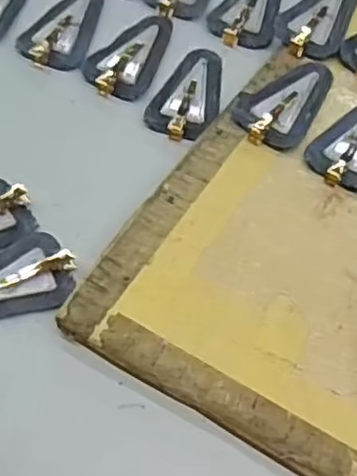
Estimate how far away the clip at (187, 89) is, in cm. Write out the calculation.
Endpoints: (218, 54), (158, 133)
Actual size ≈ 5.8 cm
Size in the image = √((218 − 158)² + (133 − 54)²) = 99 px
Focal length ≈ 650 px
Depth = focal length × actual size / size in the image = 650 × 5.8 / 99 = 38.1 cm
